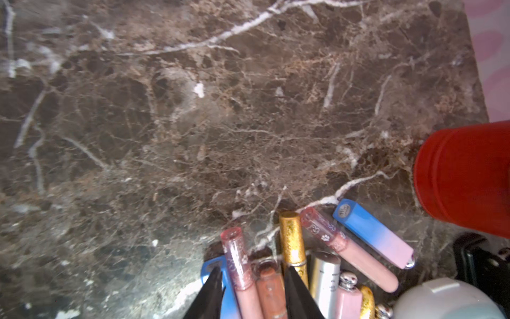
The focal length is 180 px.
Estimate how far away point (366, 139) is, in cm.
17.3
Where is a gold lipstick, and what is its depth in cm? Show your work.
Position in the image: (291, 233)
Endpoints: (282, 251), (304, 248)
Size in pixels = √((304 - 282)² + (251 - 248)²) = 22 px
Real size ≈ 1.8 cm
Depth = focal length · real size / size in pixels = 180 · 1.8 / 22 = 14.7 cm
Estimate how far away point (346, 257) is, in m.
0.156
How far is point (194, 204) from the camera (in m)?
0.147
